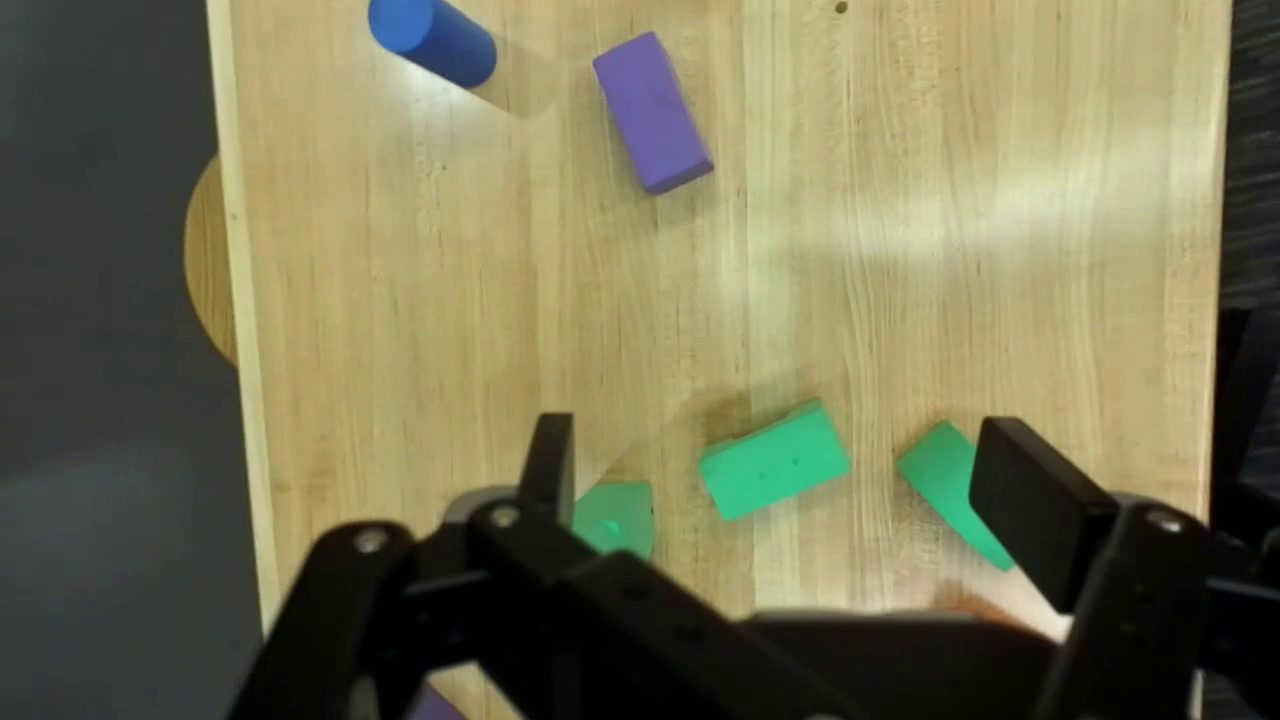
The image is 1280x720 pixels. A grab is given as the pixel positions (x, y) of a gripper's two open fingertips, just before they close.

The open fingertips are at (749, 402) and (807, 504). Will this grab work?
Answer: Yes

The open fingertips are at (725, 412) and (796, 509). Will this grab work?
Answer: Yes

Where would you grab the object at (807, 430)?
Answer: [[753, 408], [799, 499]]

